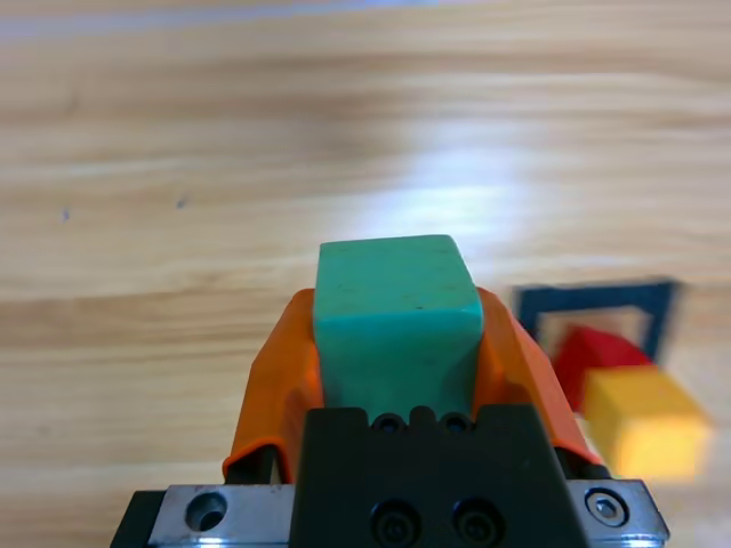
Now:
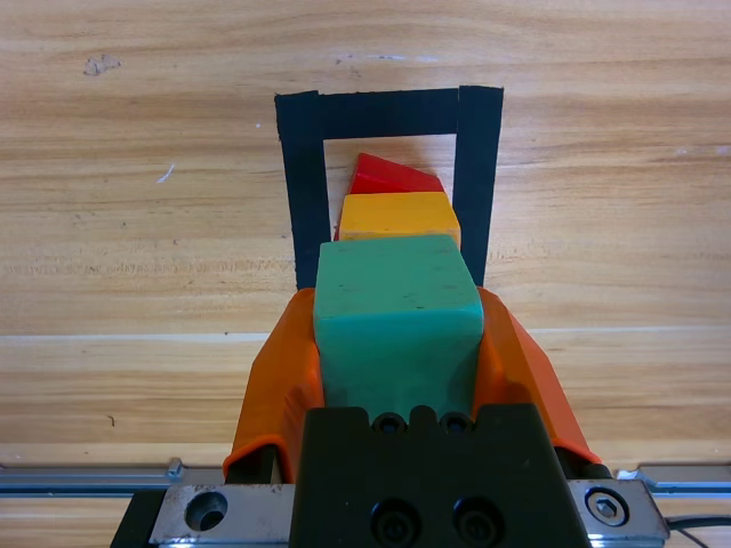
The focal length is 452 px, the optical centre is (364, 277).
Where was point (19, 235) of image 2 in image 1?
hidden
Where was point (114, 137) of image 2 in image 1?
hidden
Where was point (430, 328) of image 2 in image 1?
moved
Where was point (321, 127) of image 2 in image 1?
[541, 305]
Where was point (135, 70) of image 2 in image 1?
hidden
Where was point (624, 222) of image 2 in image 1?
out of view
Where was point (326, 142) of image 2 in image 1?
[543, 315]
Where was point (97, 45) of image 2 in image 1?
hidden
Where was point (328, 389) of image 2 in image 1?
on the gripper
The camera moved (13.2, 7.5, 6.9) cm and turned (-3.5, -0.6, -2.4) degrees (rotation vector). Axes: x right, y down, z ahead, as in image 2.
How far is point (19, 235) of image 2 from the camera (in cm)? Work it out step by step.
Same point in image 1: hidden, so can't triangulate
Depth: about 23.9 cm
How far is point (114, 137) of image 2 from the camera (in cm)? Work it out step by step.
Same point in image 1: hidden, so can't triangulate
Depth: about 21.3 cm
